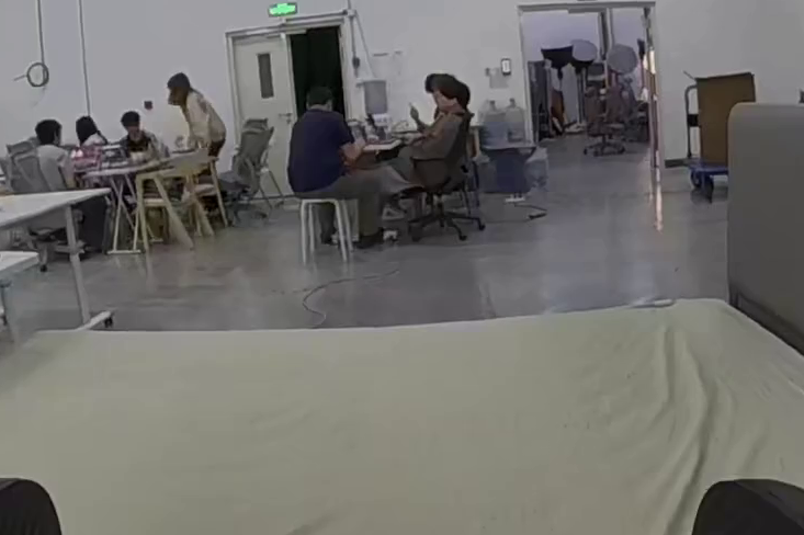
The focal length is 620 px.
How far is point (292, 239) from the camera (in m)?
5.242
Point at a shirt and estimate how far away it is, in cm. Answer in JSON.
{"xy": [319, 141], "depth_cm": 419.0}
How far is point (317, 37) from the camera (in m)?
7.192
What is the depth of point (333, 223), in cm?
487.3
